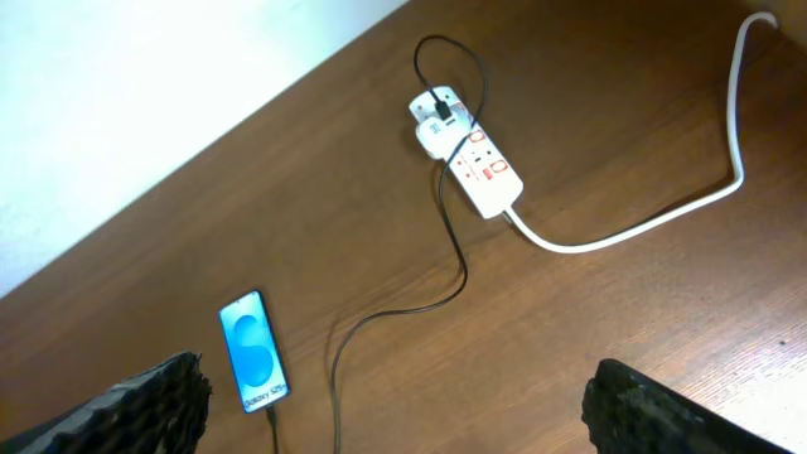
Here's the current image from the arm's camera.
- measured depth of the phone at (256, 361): 571 mm
